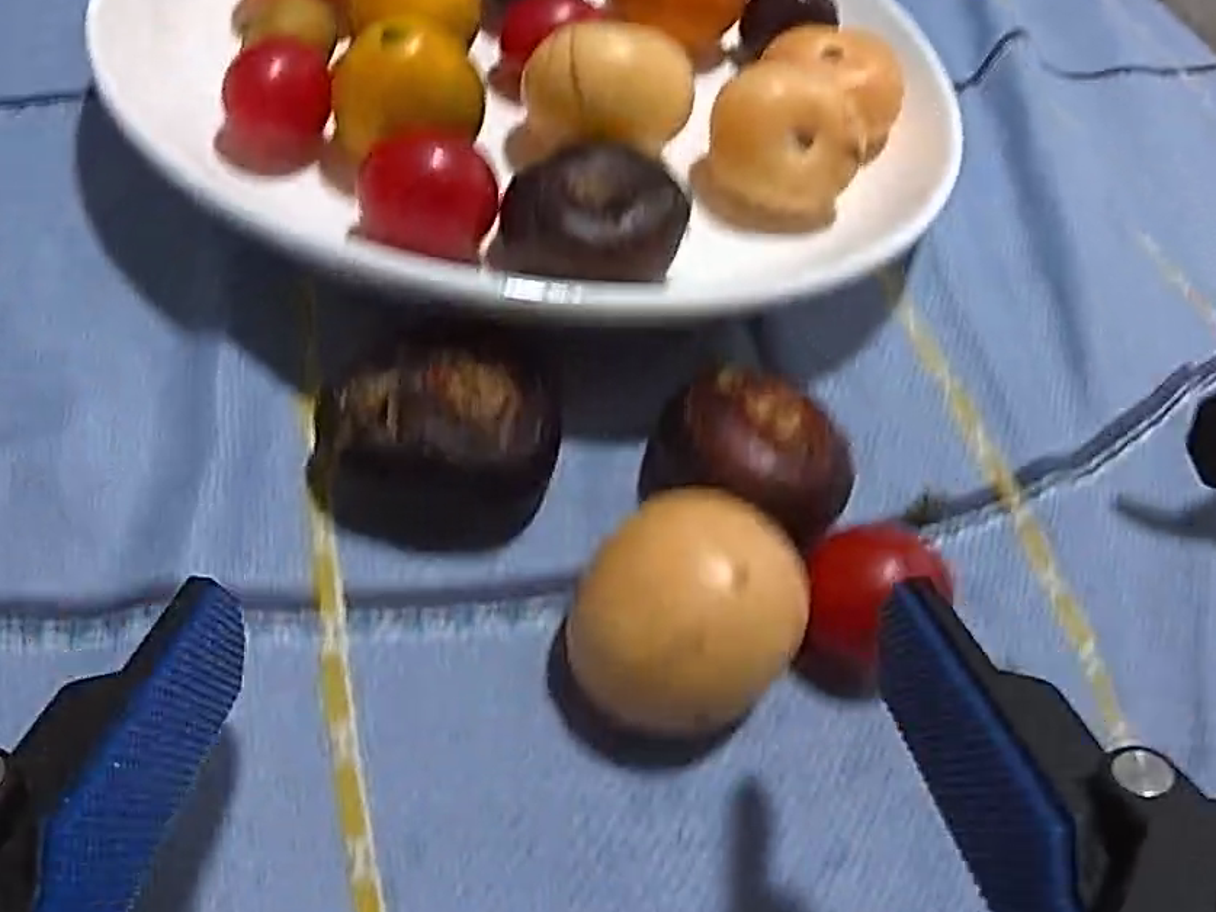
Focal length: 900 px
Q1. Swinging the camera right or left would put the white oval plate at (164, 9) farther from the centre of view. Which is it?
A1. Right.

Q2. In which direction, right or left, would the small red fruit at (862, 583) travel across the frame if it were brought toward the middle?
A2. Left.

